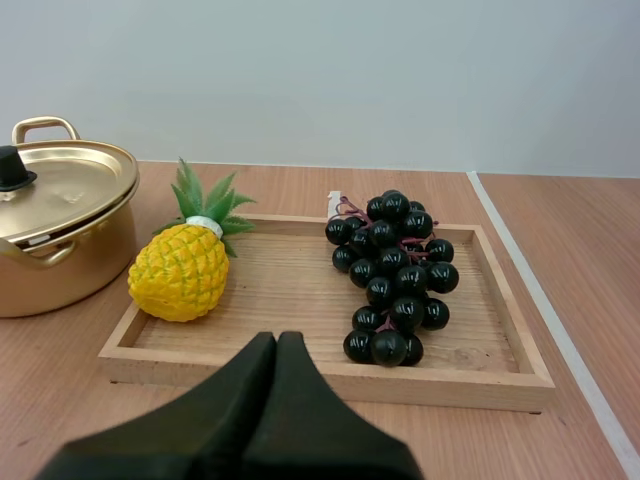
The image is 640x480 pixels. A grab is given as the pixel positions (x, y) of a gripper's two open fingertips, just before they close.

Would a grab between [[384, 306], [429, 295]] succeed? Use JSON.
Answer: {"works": false, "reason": "too_narrow"}

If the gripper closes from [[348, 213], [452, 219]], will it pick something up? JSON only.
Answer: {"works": false, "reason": "slips"}

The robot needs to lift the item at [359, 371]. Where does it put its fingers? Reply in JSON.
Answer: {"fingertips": [[339, 276], [462, 288]]}

